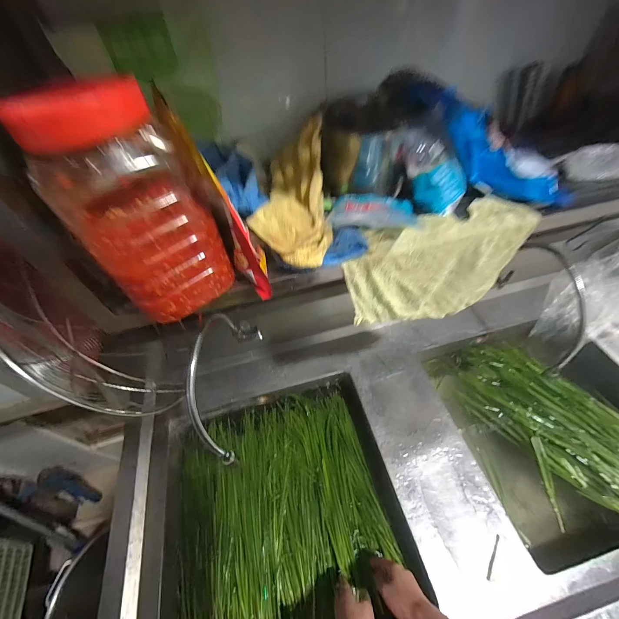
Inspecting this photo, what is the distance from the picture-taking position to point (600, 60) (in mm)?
535

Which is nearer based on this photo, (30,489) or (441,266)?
(441,266)

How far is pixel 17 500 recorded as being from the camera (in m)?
1.022

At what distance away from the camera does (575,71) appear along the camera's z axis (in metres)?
0.547

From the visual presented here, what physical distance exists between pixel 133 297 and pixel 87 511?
4.980 ft

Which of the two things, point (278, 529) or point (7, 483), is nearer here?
point (278, 529)

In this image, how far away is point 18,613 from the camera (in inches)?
30.35

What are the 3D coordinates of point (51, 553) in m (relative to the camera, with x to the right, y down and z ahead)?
(-1.022, 0.967, 1.147)

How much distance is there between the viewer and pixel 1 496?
940 millimetres

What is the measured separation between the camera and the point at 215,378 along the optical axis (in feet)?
2.718

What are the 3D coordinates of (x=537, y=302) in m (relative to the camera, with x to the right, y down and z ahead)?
(0.720, -0.023, 0.911)

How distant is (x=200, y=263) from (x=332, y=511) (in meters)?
0.673

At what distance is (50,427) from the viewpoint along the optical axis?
1.027m

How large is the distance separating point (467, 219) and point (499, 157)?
91 millimetres

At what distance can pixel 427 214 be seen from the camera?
402 millimetres

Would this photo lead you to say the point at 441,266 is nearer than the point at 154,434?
Yes

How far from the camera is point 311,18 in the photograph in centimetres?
43.9

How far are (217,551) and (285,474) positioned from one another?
0.216 m

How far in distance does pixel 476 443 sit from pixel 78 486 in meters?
1.594

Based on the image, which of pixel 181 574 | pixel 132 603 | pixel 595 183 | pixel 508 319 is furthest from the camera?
pixel 508 319

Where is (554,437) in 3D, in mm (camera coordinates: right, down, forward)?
(649, 341, 767)

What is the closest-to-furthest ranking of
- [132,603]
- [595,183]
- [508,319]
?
[595,183], [132,603], [508,319]

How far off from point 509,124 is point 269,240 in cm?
58.5
